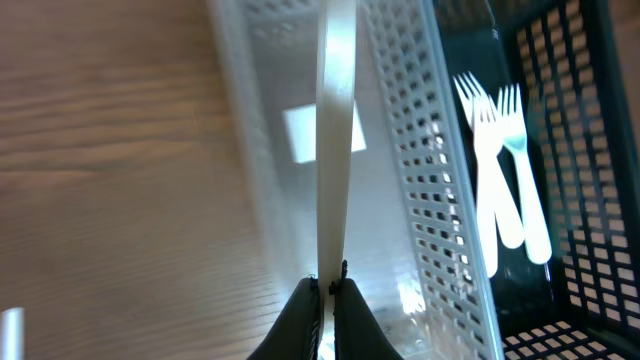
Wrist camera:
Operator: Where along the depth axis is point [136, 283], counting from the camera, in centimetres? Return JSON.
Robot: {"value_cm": 25.8}
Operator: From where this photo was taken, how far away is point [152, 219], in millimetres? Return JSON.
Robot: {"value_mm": 259}
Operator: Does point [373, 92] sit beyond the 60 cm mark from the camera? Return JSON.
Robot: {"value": false}
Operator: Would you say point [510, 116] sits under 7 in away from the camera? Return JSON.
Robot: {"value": false}
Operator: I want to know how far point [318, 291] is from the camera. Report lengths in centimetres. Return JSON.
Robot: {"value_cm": 8.9}
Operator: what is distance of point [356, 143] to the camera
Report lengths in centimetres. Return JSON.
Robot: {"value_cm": 27.4}
